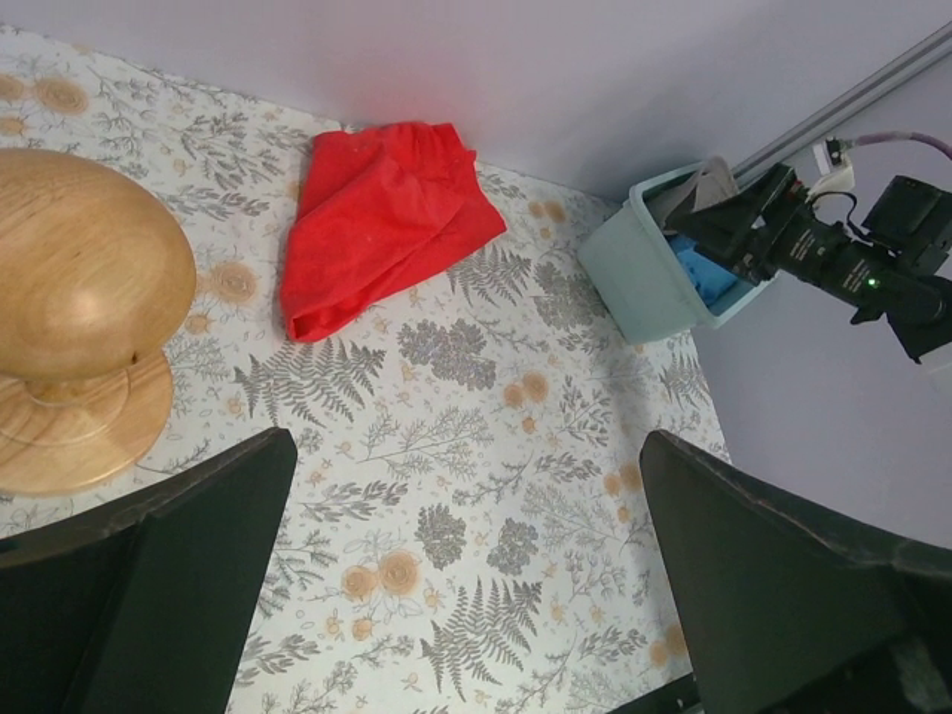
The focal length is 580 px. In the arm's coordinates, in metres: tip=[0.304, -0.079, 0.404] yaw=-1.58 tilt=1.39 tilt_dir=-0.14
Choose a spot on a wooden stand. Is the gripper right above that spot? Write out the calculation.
Wooden stand: at (82, 281)
Where the gripper would land: (182, 581)
Error right in the image ~ -0.104 m
Error up in the image ~ 0.100 m
Image right, in the arm's axes = (cos(yaw), sin(yaw)) = (cos(-1.58), sin(-1.58)) = (-0.009, -1.000)
Image up, in the arm's axes = (-sin(yaw), cos(yaw)) = (1.000, -0.009)
Move = error right * image right + error up * image up = -0.104 * (-0.009, -1.000) + 0.100 * (1.000, -0.009) = (0.101, 0.103) m
Goal = tip + move = (0.304, -0.079) + (0.101, 0.103) = (0.405, 0.024) m
Length of the move = sqrt(0.101**2 + 0.103**2) = 0.144 m
Lined up (within 0.02 m)? 0.144 >= 0.02, so no
